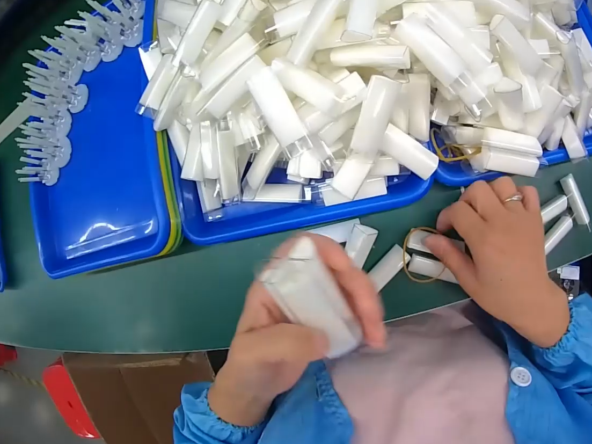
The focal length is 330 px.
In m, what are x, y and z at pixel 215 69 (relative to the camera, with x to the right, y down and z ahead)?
(-0.069, -0.120, 0.241)

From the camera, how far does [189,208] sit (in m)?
0.323

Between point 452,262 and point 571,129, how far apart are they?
0.597 ft

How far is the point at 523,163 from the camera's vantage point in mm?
230

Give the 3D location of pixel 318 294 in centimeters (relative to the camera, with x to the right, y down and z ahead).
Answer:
(1.2, 4.0, 17.9)

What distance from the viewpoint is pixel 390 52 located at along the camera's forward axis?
0.202 meters

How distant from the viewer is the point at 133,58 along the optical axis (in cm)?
32.2

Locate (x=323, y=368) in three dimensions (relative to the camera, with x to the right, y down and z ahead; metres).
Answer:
(0.020, 0.132, 0.277)

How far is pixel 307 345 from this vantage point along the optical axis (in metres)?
0.171

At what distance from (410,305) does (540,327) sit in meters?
0.129

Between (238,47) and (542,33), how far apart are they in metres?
0.259

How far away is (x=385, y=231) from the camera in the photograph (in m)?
0.304

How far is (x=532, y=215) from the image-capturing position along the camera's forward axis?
222 mm

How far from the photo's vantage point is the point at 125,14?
303 mm

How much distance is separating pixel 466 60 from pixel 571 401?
317 millimetres

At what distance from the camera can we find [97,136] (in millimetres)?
336

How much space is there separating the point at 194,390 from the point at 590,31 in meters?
0.590
